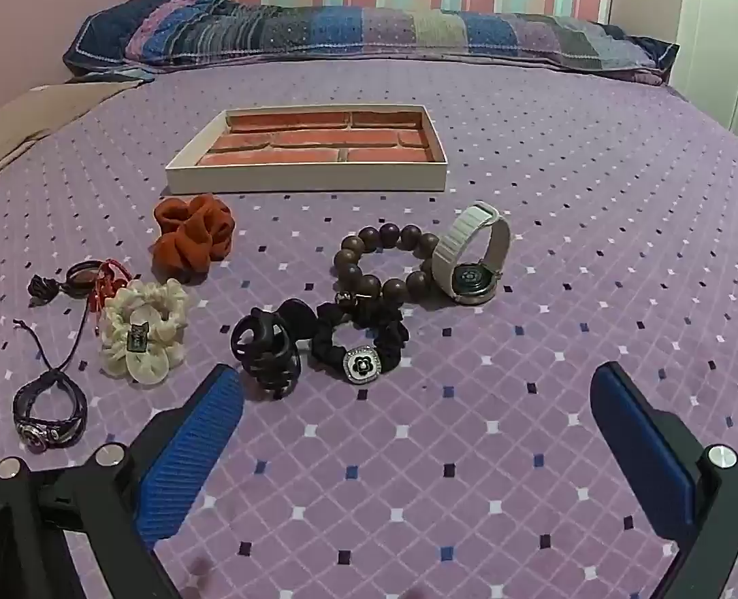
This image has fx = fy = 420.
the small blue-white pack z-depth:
No small blue-white pack in view.
pixel of the black scrunchie:
(359, 343)
